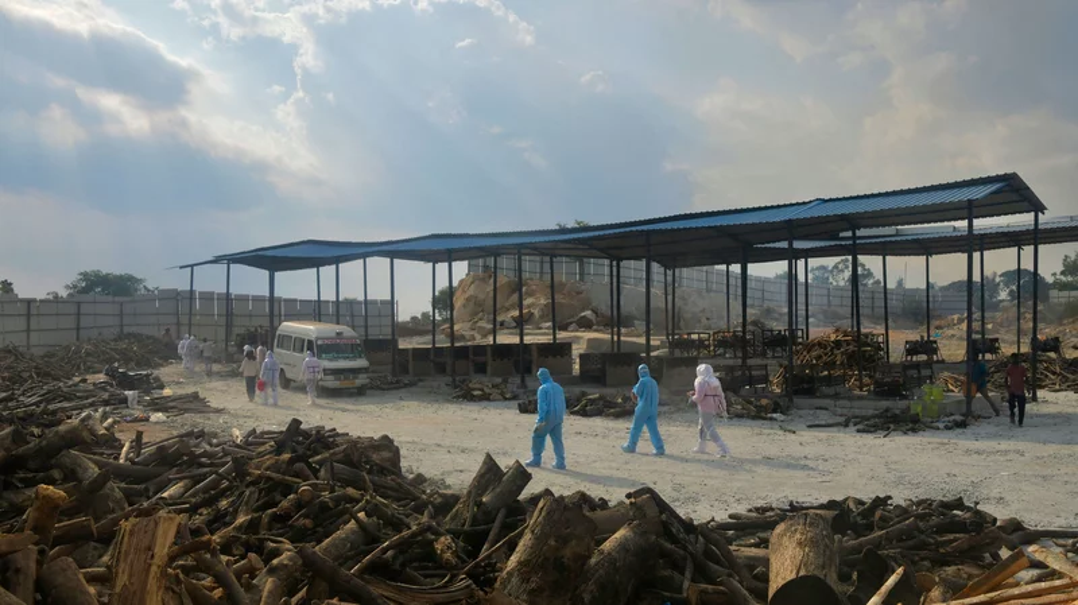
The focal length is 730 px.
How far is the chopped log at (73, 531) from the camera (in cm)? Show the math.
Opposite edges: (52, 535), (95, 528)
True size ≈ 30.0 cm
Size in pixels = √((95 - 52)² + (535 - 528)²) = 44 px
Distance = focal length · true size / size in pixels = 730 · 30.0 / 44 = 497.7 cm
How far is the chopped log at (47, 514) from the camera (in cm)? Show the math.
Opposite edges: (62, 490), (40, 542)
True size ≈ 31.9 cm
Size in pixels = √((62 - 40)² + (542 - 490)²) = 56 px
Distance = focal length · true size / size in pixels = 730 · 31.9 / 56 = 415.8 cm
